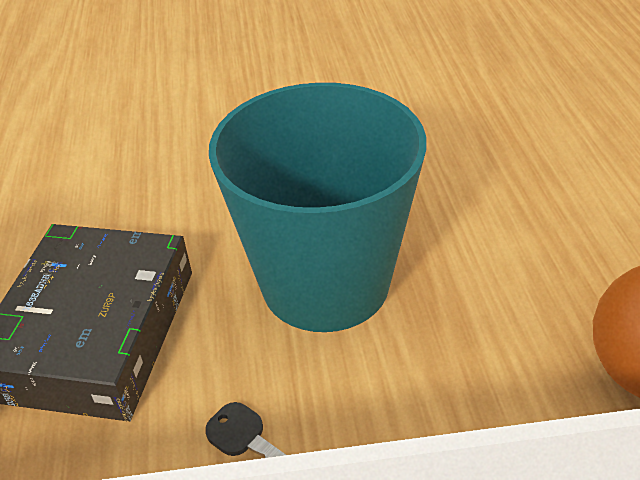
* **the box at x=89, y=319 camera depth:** 308 mm
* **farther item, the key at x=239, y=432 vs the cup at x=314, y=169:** the cup
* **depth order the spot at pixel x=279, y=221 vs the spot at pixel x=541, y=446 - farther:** the spot at pixel x=279, y=221
